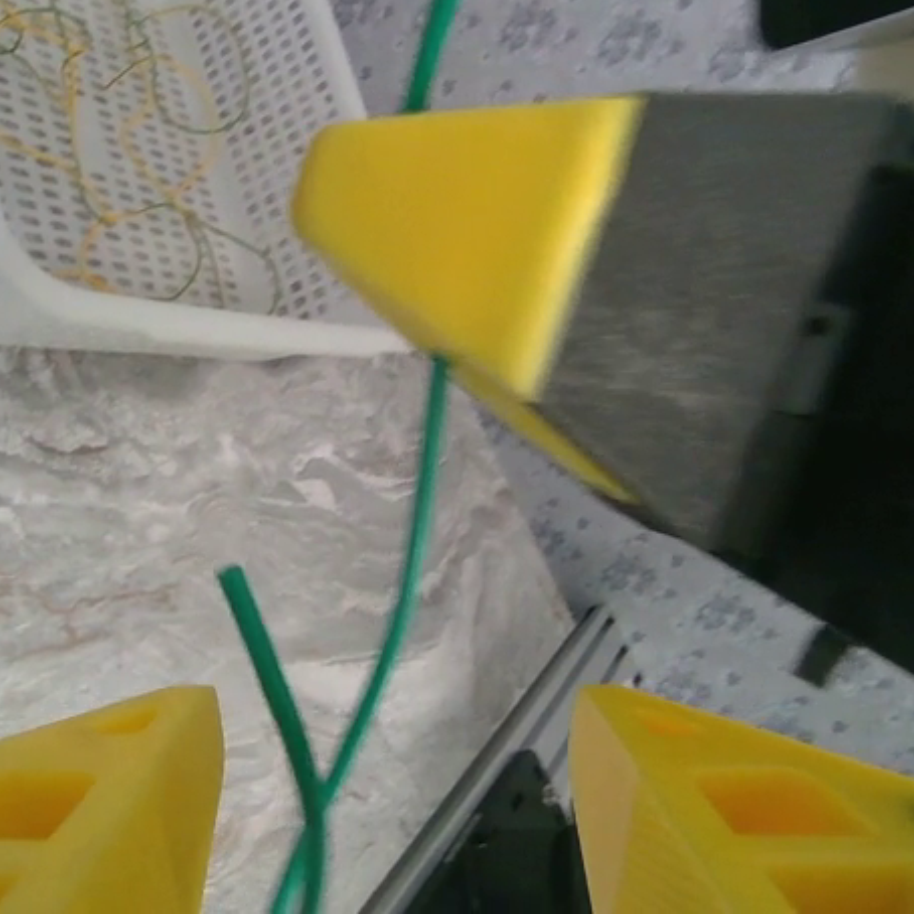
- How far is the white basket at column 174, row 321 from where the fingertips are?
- around 24.5 cm
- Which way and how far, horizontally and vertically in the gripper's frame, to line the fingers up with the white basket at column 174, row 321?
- left: 8.6 cm, down: 2.2 cm
